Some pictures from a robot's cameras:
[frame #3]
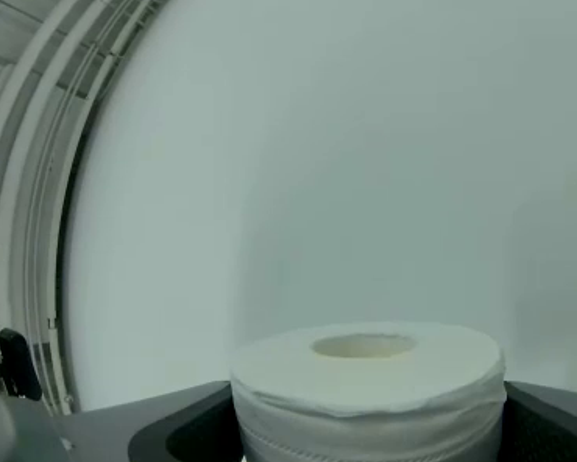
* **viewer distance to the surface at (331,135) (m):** 0.236
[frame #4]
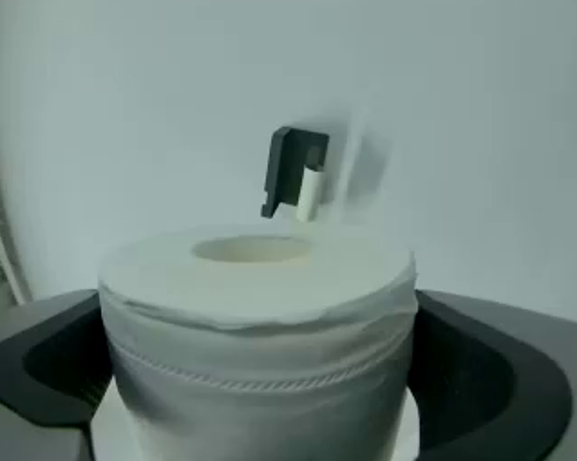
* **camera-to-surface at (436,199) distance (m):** 0.276
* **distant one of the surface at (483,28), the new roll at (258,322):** surface at (483,28)
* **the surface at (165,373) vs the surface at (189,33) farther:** surface at (189,33)
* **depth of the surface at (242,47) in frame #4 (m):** 0.212
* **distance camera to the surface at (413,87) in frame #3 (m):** 0.202
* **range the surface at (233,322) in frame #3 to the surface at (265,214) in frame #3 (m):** 0.120
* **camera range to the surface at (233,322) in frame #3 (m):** 0.253
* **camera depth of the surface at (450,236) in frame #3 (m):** 0.173
